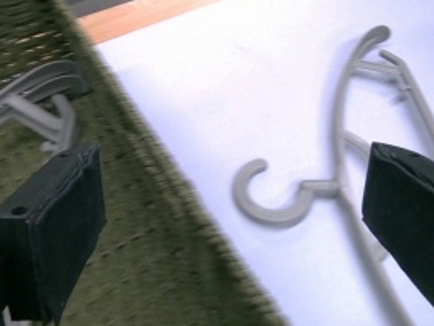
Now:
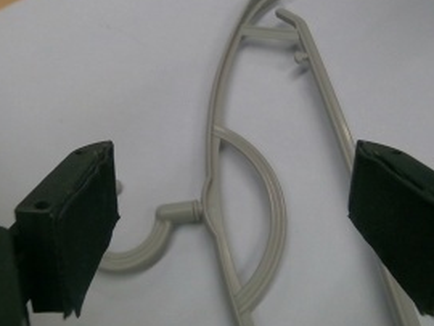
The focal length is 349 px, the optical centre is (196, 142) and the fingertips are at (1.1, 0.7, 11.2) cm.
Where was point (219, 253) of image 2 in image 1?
[352, 219]
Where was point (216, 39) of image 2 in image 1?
[329, 67]
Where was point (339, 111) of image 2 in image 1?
out of view
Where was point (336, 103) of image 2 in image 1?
out of view
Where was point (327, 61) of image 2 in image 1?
[425, 93]
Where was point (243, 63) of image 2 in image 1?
[352, 88]
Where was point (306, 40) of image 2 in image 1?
[407, 76]
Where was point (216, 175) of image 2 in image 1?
[344, 165]
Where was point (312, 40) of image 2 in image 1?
[412, 77]
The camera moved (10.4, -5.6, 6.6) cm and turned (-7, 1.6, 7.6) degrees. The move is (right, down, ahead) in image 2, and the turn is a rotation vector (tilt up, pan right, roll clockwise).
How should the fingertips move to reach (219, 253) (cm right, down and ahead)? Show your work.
In image 1: (352, 219)
Lens distortion: small
With the camera's turn undone = (352, 219) rotated by (7, -1.6, -7.6) degrees = (344, 155)
Parallax in x = 344 − 219 = 125 px
Pixels from centre = 344 − 196 = 148 px
Depth = (focal length × move right − pixels from centre × move ahead) ÷ parallax = (349 × 10.4 − 148 × 6.6) ÷ 125 = (3629.6 − 976.8) ÷ 125 = 2652.8 ÷ 125 = 21.2 cm
Right of the camera = (x − centre x) × depth ÷ focal length = (219 − 196) × 21.2 ÷ 349 = 1.4 cm
Down from the camera = (y − centre y) × depth ÷ focal length = (253 − 142) × 21.2 ÷ 349 = 6.7 cm
From the fingertips = (right, down, depth) − fingertips = (1.4, 6.7, 21.2) − (1.1, 0.7, 11.2) = (0.3, 6.0, 10.0) cm
If I closed now, would that point be between the fingertips? no
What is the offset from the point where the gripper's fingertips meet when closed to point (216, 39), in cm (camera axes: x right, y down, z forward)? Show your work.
In image 1: (329, 67)
Lens distortion: small
With the camera's turn undone = (329, 67) rotated by (7, -1.6, -7.6) degrees = (309, 5)
Parallax in x = 309 − 216 = 93 px
Pixels from centre = 309 − 196 = 113 px
Depth = (focal length × move right − pixels from centre × move ahead) ÷ parallax = (349 × 10.4 − 113 × 6.6) ÷ 93 = (3629.6 − 745.8) ÷ 93 = 2883.8 ÷ 93 = 31.0 cm
Right of the camera = (x − centre x) × depth ÷ focal length = (216 − 196) × 31.0 ÷ 349 = 1.8 cm
Down from the camera = (y − centre y) × depth ÷ focal length = (39 − 142) × 31.0 ÷ 349 = -9.1 cm
From the fingertips = (right, down, depth) − fingertips = (1.8, -9.1, 31.0) − (1.1, 0.7, 11.2) = (0.7, -9.8, 19.8) cm
If I closed now, would that point be between the fingertips? no
